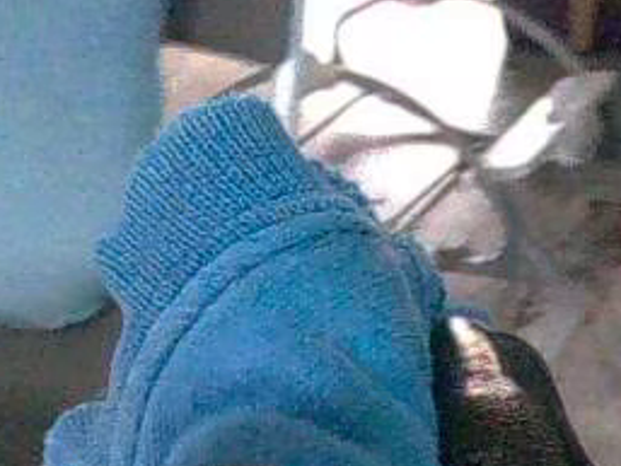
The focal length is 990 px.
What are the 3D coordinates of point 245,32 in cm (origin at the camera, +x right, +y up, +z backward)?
(-4.2, 13.0, -65.0)

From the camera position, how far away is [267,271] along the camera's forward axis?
79mm

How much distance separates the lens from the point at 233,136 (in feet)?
0.297

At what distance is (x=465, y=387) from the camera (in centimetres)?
7.9

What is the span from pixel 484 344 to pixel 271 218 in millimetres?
22

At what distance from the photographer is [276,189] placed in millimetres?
87

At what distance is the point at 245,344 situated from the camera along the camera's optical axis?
0.075 meters

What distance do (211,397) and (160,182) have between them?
0.024 metres

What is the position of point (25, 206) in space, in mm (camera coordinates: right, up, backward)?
(-183, 16, -635)

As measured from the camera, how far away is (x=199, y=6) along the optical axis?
2.158 feet

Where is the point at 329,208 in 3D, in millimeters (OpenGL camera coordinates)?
(2, 2, -85)

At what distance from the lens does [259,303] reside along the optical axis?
7.7cm

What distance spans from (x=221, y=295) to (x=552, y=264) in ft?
4.041

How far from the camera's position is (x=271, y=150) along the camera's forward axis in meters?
0.090

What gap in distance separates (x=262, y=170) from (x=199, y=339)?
0.018 meters

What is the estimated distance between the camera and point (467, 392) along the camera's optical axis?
3.08 inches
